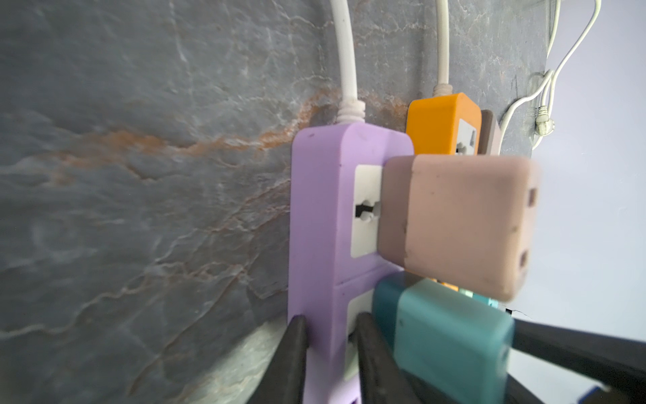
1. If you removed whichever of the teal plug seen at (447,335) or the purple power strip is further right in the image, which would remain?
the purple power strip
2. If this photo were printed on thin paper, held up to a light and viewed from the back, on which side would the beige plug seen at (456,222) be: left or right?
left
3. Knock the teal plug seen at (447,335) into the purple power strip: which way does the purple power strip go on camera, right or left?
left
